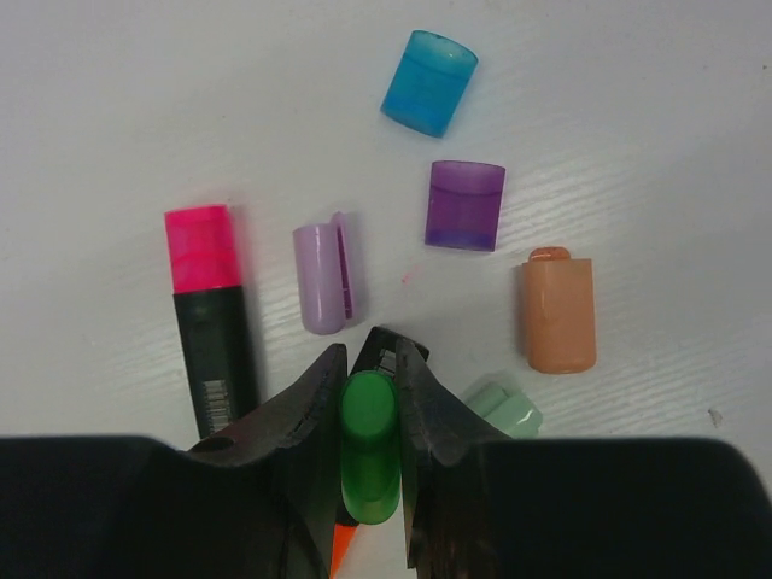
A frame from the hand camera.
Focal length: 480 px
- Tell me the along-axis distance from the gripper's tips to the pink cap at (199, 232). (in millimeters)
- 52 mm
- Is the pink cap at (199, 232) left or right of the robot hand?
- left
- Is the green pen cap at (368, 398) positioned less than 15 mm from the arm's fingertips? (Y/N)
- N
